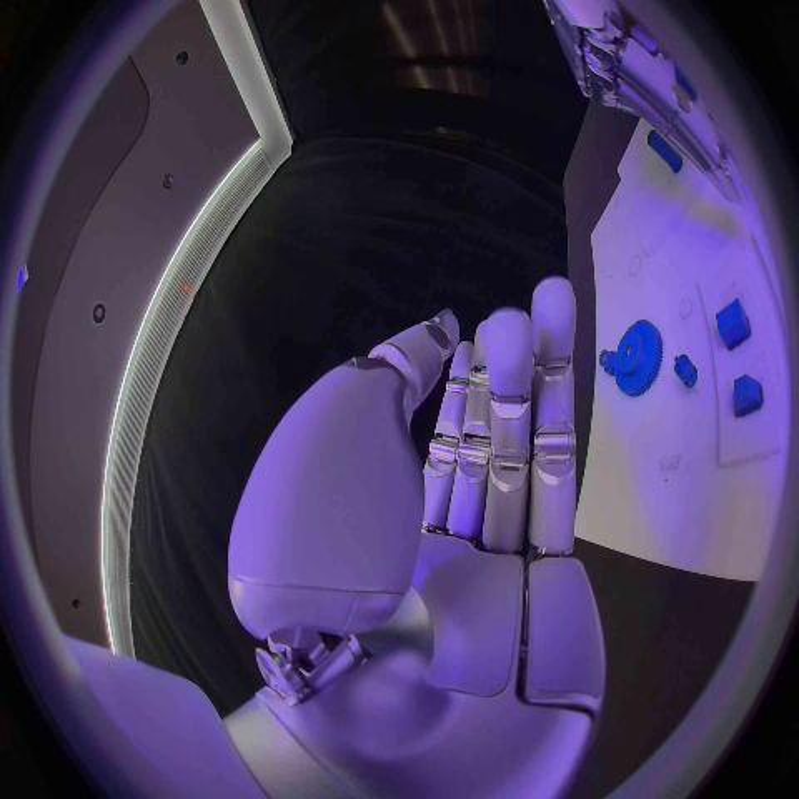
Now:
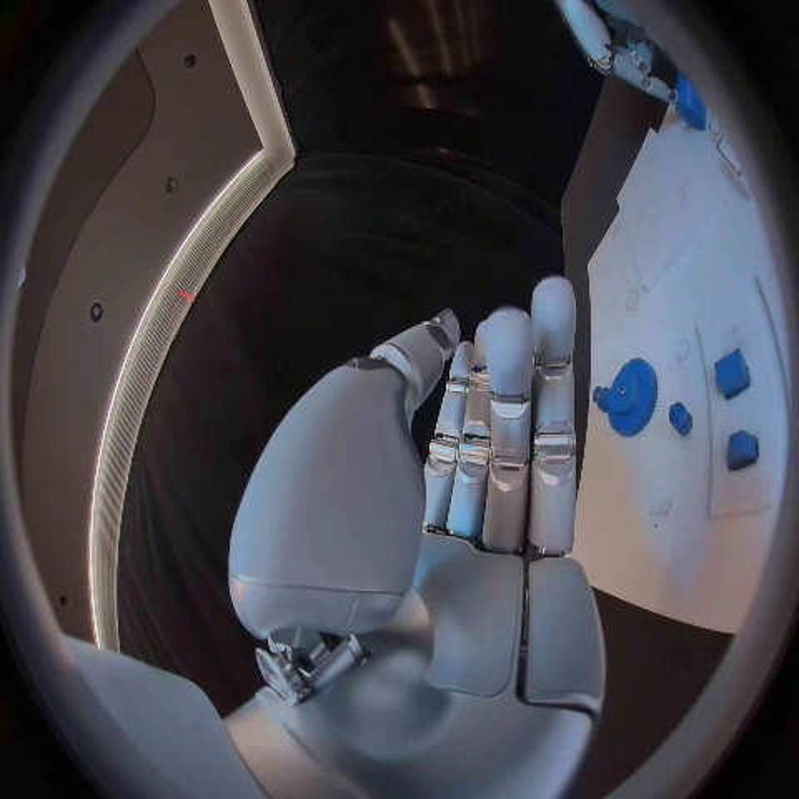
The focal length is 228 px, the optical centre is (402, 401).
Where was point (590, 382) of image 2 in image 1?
[595, 347]
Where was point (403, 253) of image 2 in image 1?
[405, 234]
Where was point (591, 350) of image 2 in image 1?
[596, 317]
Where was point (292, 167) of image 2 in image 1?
[289, 155]
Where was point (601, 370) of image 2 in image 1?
[607, 334]
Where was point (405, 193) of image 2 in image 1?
[405, 175]
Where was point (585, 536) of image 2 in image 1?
[595, 499]
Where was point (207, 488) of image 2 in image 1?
[216, 478]
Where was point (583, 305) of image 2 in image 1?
[586, 275]
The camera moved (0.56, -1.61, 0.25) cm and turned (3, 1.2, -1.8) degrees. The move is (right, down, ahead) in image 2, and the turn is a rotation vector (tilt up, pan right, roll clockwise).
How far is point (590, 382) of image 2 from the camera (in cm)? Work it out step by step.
Match in image 1: (595, 347)
Lens distortion: too large to triangulate
Estimated depth ≈ 24.2 cm
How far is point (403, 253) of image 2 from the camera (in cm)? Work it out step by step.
Match in image 1: (405, 234)
Lens distortion: too large to triangulate
Estimated depth ≈ 77.0 cm
